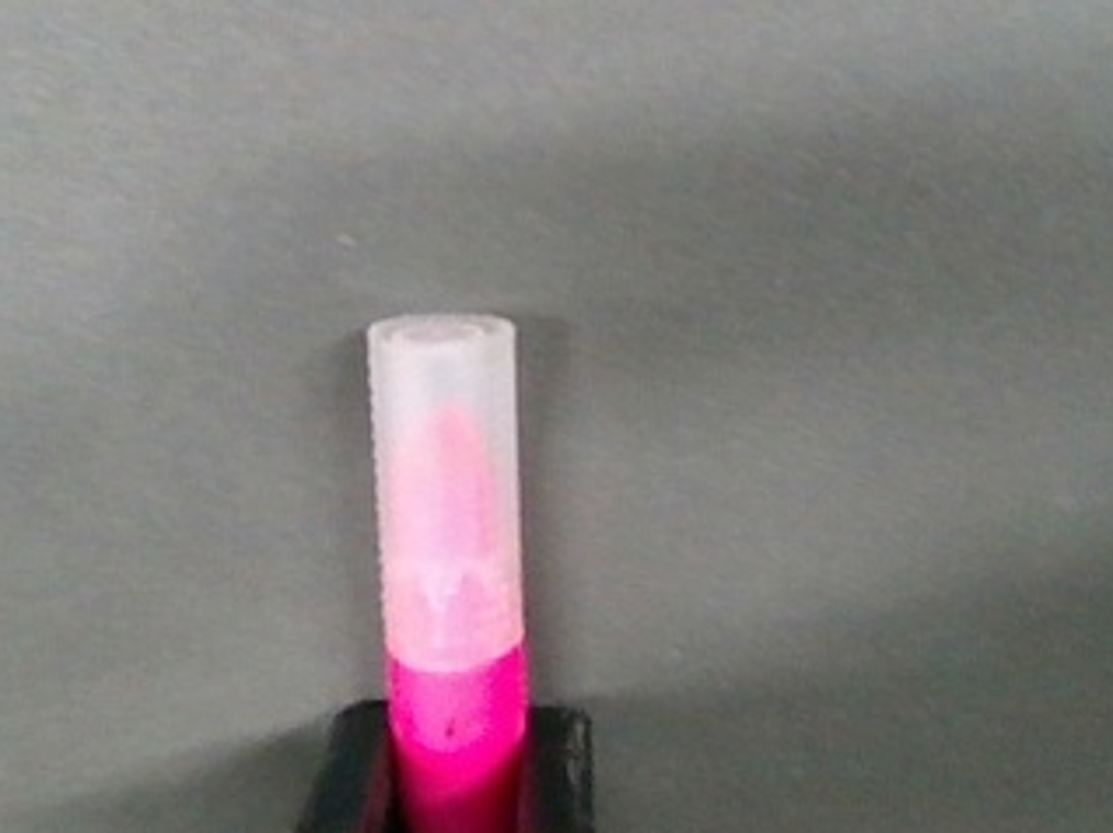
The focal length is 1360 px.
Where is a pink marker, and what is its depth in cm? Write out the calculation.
Location: (442, 372)
Opposite edges: (398, 740), (524, 735)
Apparent span = √((524 − 398)² + (740 − 735)²) = 126 px
Real span ≈ 1.3 cm
Distance from the camera = focal length × real span / apparent span = 1360 × 1.3 / 126 = 14.0 cm
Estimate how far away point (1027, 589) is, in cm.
15.7
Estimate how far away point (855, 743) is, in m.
0.161
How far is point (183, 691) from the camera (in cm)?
15.5
